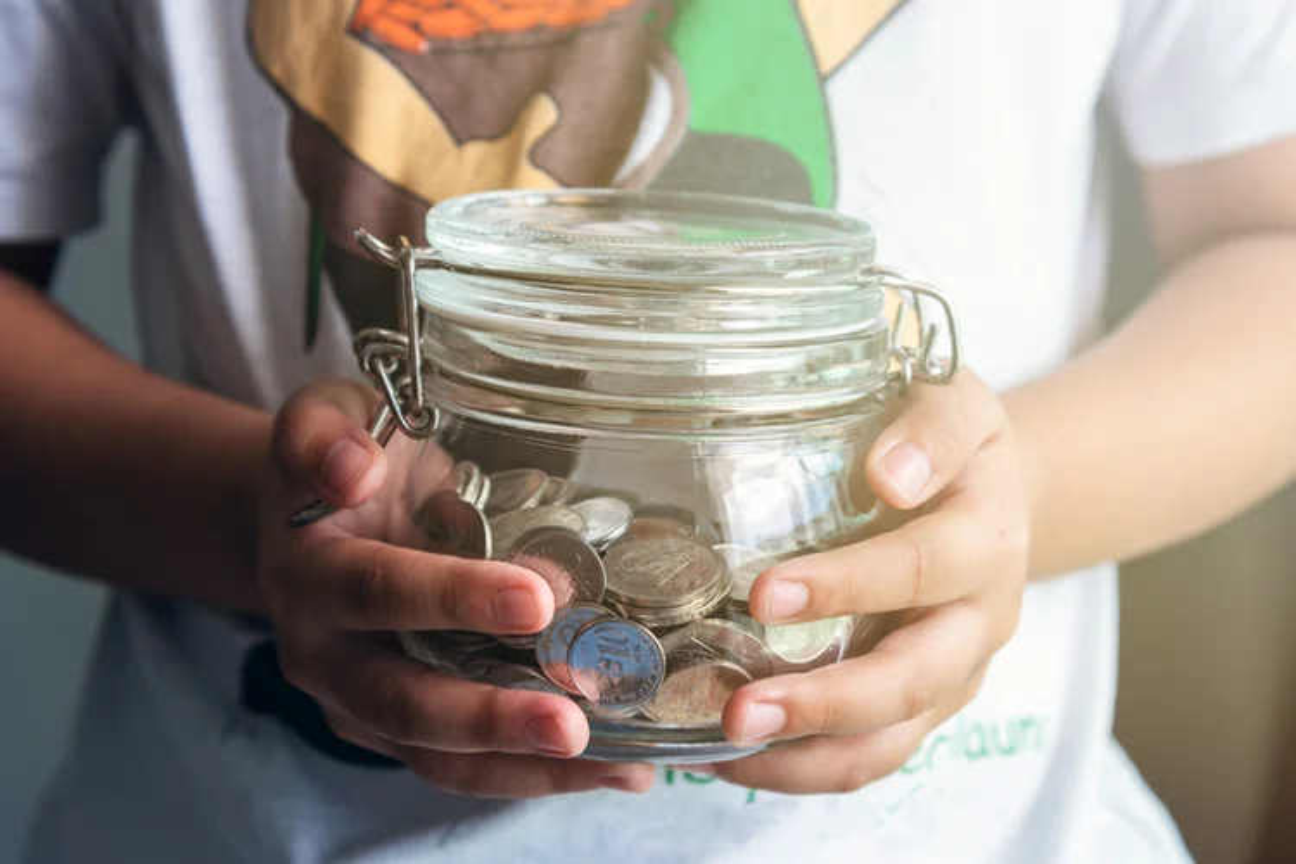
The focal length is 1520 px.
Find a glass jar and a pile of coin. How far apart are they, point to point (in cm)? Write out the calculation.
Glass jar: at (641, 434), depth ~ 30.8 cm
Pile of coin: at (614, 600), depth ~ 29.3 cm
Gap in the image plane ~ 3.2 cm
Depth gap = 30.8 - 29.3 = 1.5 cm
Distance = sqrt(gap in the image plane**2 + depth gap**2) = sqrt(3.2**2 + 1.5**2) = 3.5 cm
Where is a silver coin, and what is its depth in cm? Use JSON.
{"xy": [662, 571], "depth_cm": 29.5}
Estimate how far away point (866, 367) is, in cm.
32.1
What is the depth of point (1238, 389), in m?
0.430
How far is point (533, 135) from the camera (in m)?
0.406
